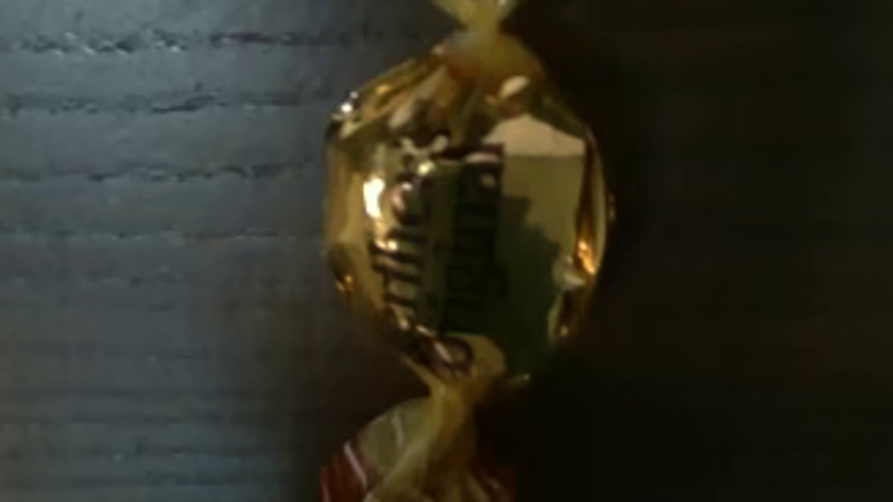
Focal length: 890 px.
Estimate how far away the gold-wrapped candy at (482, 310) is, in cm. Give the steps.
True span ≈ 1.7 cm
Endpoints: (357, 308), (582, 312)
Span in the image = √((582 - 357)² + (312 - 308)²) = 225 px
Depth = focal length · true span / span in the image = 890 · 1.7 / 225 = 6.7 cm
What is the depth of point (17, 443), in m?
0.09
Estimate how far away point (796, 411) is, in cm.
8.2
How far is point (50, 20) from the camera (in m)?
0.07
